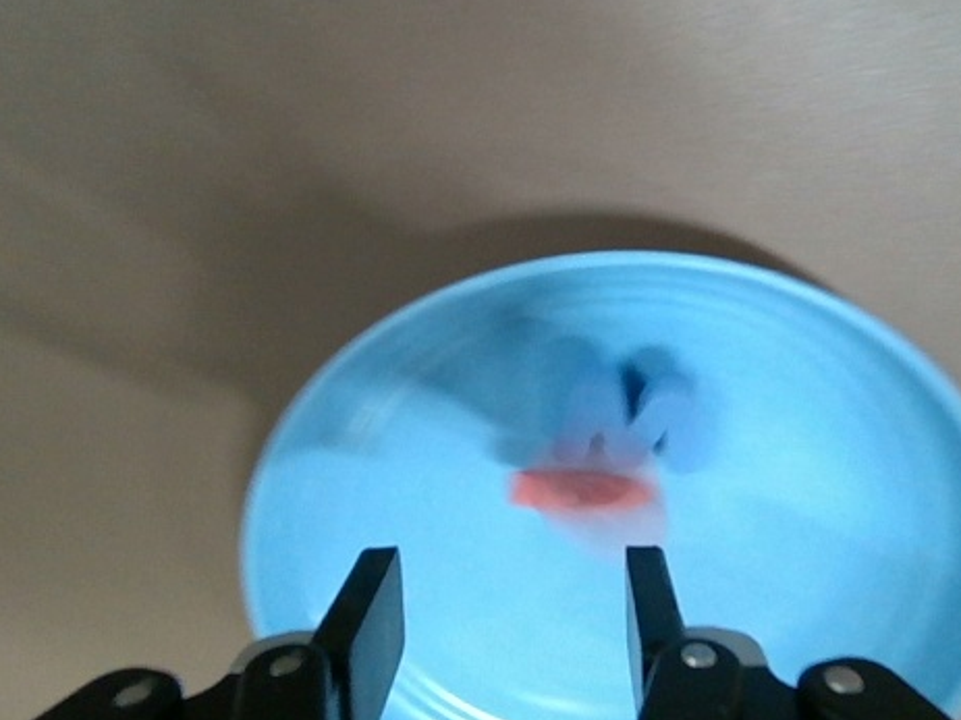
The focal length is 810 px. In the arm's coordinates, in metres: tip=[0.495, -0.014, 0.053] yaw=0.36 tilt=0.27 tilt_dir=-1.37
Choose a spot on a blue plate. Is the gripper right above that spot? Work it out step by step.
Blue plate: pixel (557, 411)
Going straight down, the gripper lands at: (529, 449)
Gap right in the image ~ 0.007 m
Gap up in the image ~ 0.013 m
Image right, in the arm's axes = (cos(yaw), sin(yaw)) = (cos(0.36), sin(0.36)) = (0.936, 0.352)
Image up, in the arm's axes = (-sin(yaw), cos(yaw)) = (-0.352, 0.936)
Move = gap right * image right + gap up * image up = 0.007 * (0.936, 0.352) + 0.013 * (-0.352, 0.936) = (0.002, 0.015) m
Goal = tip + move = (0.495, -0.014) + (0.002, 0.015) = (0.497, 0.001) m
Distance to move = sqrt(0.002**2 + 0.015**2) = 0.015 m
Lined up (within 0.02 m)? 0.015 < 0.02, so yes
